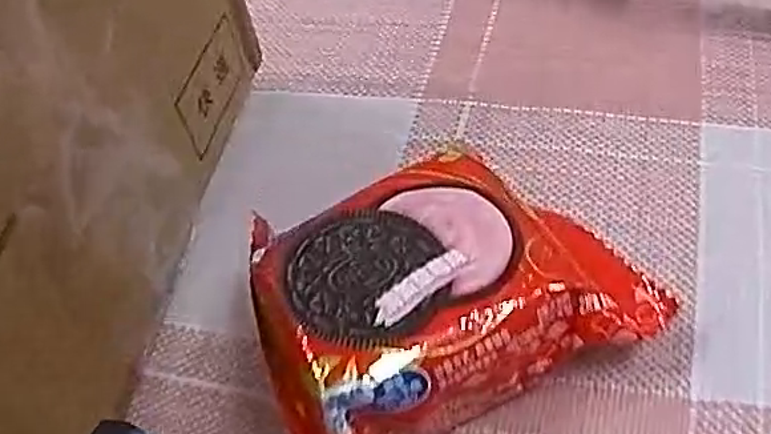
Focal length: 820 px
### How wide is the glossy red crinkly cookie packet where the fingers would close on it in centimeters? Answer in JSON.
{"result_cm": 7.8}

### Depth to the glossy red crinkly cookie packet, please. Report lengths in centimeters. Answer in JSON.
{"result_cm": 16.6}

